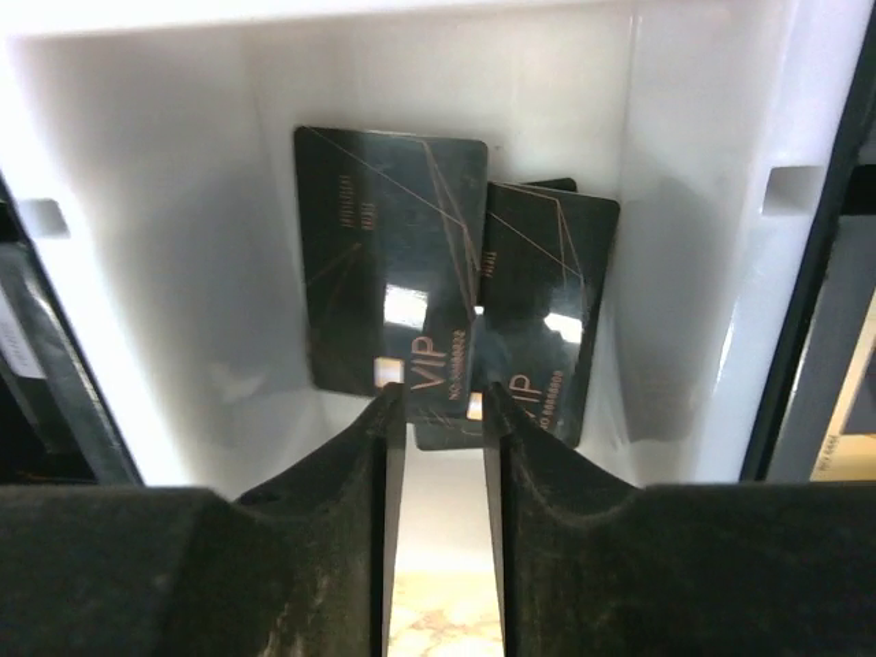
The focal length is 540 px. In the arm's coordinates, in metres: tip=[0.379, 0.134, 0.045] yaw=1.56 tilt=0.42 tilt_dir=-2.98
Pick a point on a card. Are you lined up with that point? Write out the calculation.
Card: pixel (390, 204)
Going straight down, the gripper lands at: (448, 352)
Error right in the image ≈ -0.016 m
Error up in the image ≈ 0.047 m
Image right, in the arm's axes = (cos(yaw), sin(yaw)) = (cos(1.56), sin(1.56)) = (0.011, 1.000)
Image up, in the arm's axes = (-sin(yaw), cos(yaw)) = (-1.000, 0.011)
Move = error right * image right + error up * image up = -0.016 * (0.011, 1.000) + 0.047 * (-1.000, 0.011) = (-0.047, -0.015) m
Goal = tip + move = (0.379, 0.134) + (-0.047, -0.015) = (0.332, 0.119) m
Length of the move = sqrt((-0.047)^2 + (-0.015)^2) = 0.049 m
Lined up (within 0.02 m)? 0.049 >= 0.02, so no
